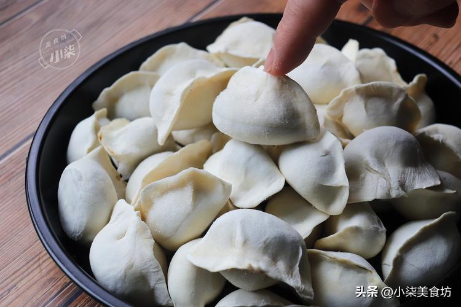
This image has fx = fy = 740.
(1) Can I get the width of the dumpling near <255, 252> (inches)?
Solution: approximately 1.8 inches
